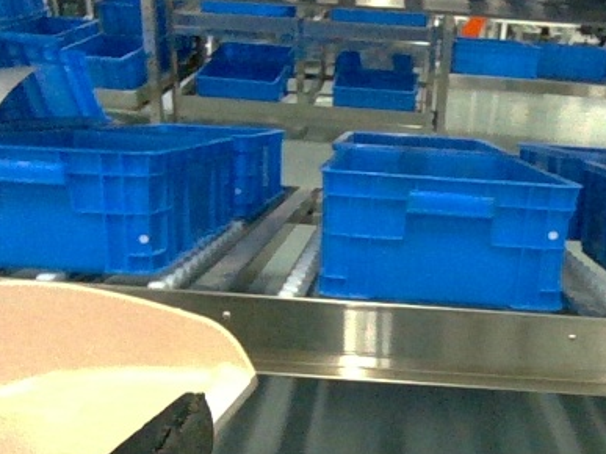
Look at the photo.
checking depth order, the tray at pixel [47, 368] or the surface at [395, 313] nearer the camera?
The tray at pixel [47, 368].
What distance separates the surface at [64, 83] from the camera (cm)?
About 158.7 cm.
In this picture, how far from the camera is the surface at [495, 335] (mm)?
About 725 mm.
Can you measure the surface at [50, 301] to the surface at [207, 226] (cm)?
About 76.3 cm.
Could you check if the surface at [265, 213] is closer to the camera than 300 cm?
Yes.
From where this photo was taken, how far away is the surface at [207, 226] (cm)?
About 113.1 cm.
